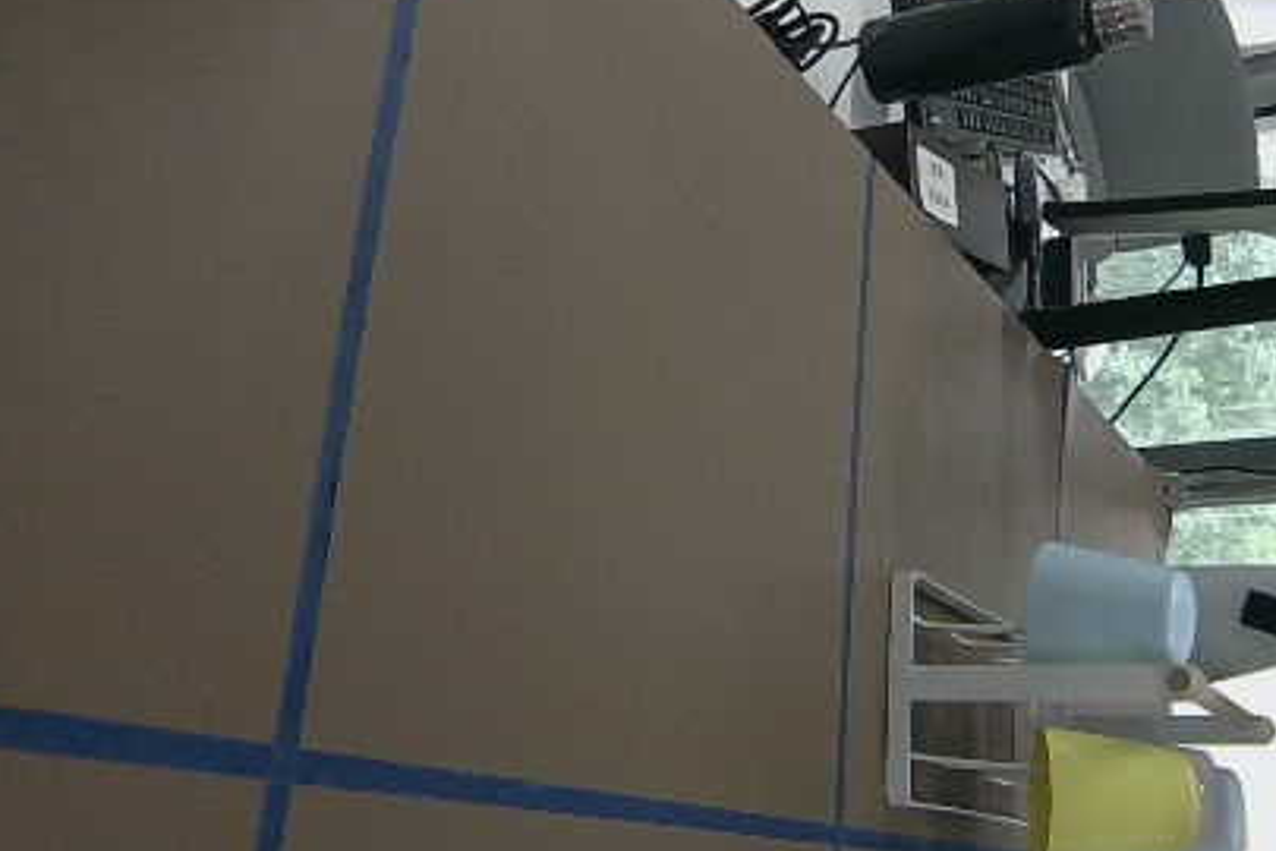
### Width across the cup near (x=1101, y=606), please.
Around 0.061 metres, I'd say.

